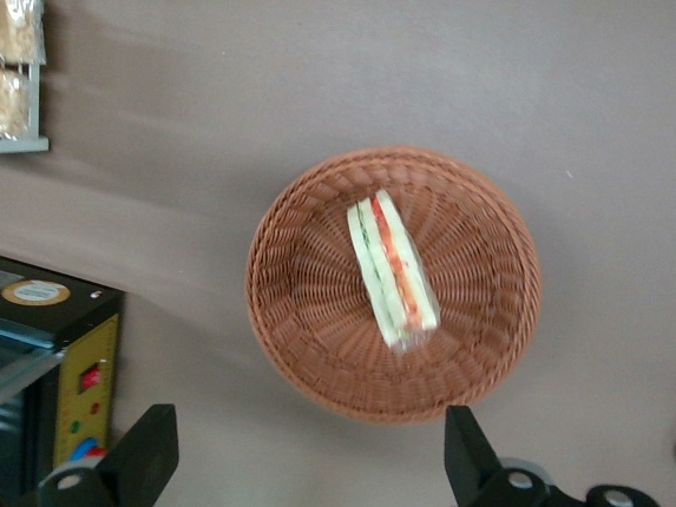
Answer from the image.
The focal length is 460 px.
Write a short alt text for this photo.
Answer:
A wrapped sandwich lies in a round wicker basket on a grey surface, with robot gripper fingers at the bottom edge.
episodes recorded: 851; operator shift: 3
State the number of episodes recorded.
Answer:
851 episodes have been recorded.
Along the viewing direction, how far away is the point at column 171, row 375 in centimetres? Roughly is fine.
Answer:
about 58 centimetres
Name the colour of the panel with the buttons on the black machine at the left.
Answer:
The panel is yellow.
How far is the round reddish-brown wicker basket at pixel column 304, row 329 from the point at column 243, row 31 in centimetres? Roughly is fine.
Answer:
about 32 centimetres
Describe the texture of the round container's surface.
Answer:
Woven wicker
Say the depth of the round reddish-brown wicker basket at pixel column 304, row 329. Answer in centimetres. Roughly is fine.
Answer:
about 52 centimetres
